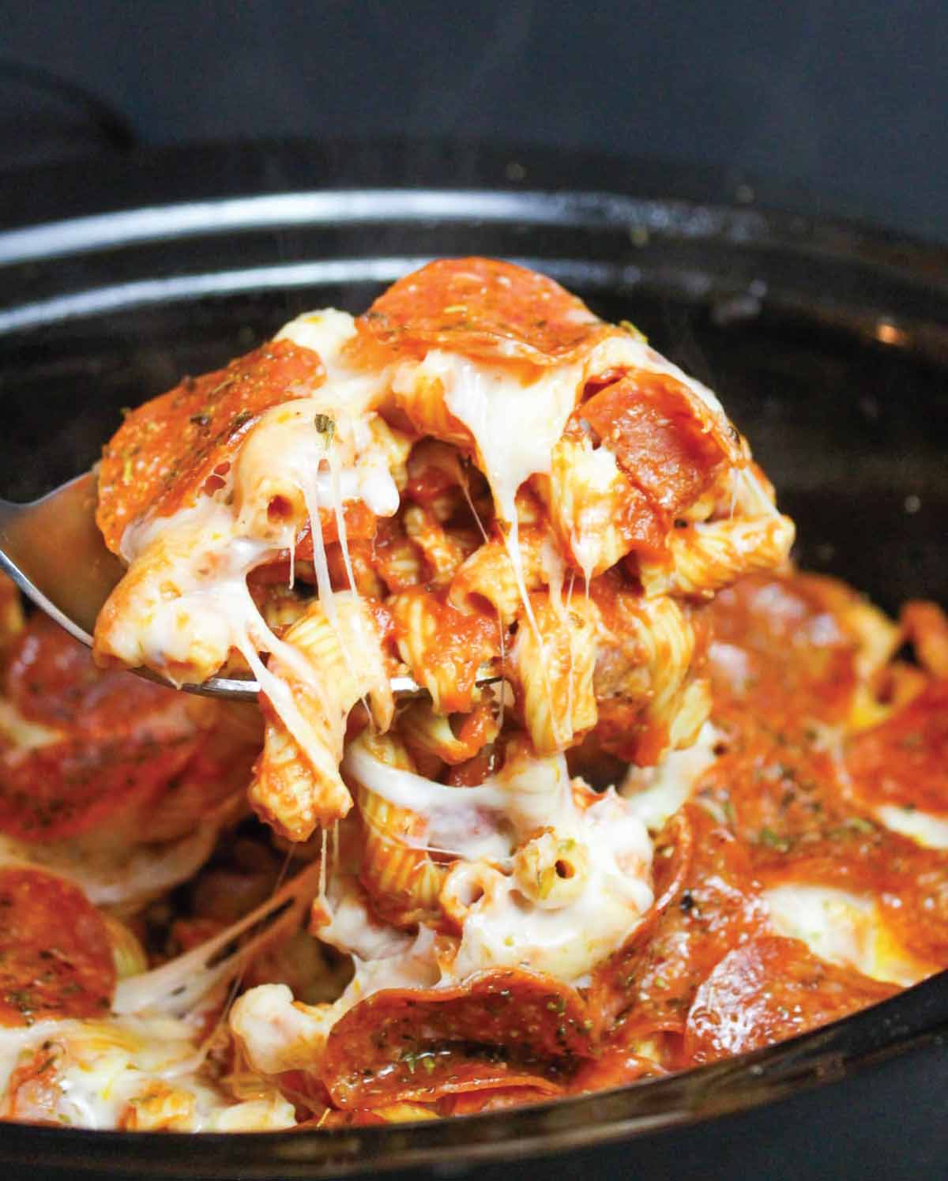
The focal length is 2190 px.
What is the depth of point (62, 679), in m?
0.386
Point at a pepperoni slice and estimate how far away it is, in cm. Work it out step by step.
Pixel: (456, 1039)
Endpoints: (321, 1066), (585, 1018)
Apparent size = √((585 - 321)² + (1066 - 1018)²) = 268 px
True size ≈ 3.8 cm
Distance from the camera = focal length · true size / apparent size = 2190 · 3.8 / 268 = 31.1 cm
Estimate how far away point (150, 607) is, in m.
0.291
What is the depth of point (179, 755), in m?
0.371
